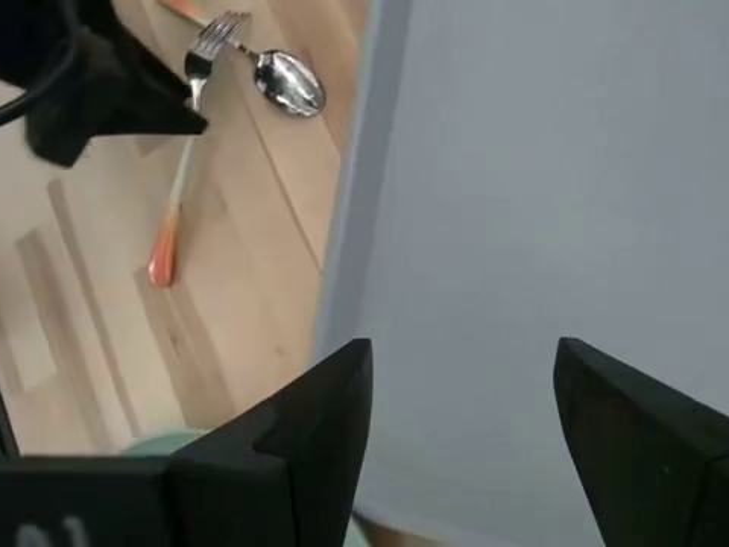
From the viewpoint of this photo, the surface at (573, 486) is 25.7 cm away.
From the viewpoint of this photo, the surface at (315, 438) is 6.8 cm away.
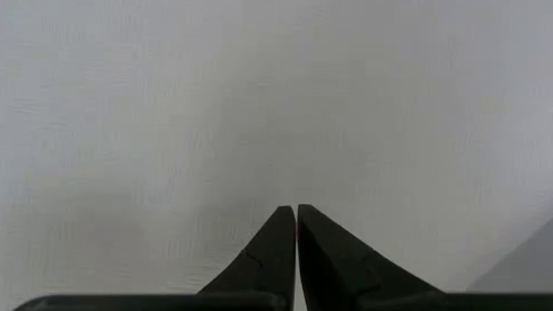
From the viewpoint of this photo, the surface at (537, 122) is 13.0 cm away.
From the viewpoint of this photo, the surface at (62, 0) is 10.3 cm away.
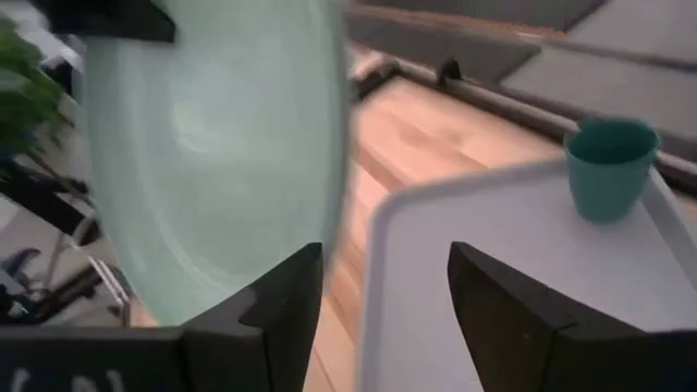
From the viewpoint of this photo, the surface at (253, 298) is 6.9 cm away.
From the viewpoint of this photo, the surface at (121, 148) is 25.3 cm away.
